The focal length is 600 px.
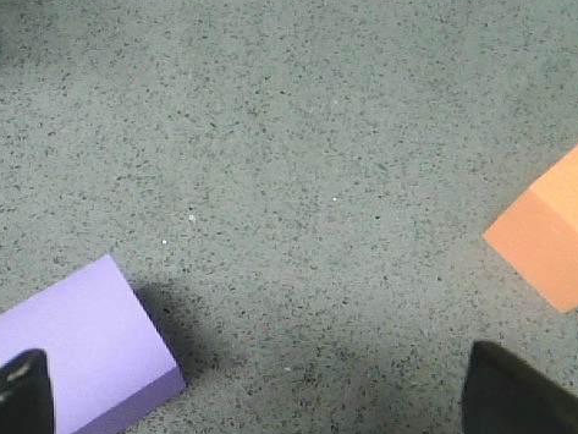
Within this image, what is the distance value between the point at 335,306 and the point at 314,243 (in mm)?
37

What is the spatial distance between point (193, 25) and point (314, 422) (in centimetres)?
25.8

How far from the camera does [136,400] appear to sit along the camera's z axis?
0.831 feet

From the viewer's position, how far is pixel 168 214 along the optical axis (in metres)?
0.339

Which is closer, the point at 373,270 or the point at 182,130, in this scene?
the point at 373,270

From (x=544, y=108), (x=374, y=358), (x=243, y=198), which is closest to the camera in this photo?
(x=374, y=358)

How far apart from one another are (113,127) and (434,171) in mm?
195

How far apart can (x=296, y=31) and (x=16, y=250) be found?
0.222m

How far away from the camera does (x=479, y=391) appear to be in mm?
110

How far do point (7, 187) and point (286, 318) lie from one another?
0.570 feet

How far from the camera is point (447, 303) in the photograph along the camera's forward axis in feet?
1.094

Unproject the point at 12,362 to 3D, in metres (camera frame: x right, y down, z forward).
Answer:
(-0.049, 0.026, 0.104)

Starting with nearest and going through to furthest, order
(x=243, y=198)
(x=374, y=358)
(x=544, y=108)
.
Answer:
1. (x=374, y=358)
2. (x=243, y=198)
3. (x=544, y=108)

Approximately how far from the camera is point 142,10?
397mm

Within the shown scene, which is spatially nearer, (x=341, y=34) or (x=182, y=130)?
(x=182, y=130)

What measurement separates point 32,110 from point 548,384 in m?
0.337

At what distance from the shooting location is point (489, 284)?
341mm

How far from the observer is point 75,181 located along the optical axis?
342 mm

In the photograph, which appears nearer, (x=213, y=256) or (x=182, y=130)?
(x=213, y=256)

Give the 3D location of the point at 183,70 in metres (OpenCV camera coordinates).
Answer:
(-0.067, -0.093, 0.380)

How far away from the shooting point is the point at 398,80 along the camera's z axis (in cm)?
39.3

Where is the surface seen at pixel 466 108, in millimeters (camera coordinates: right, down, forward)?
(111, -68, 389)

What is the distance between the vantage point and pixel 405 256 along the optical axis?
0.343 metres
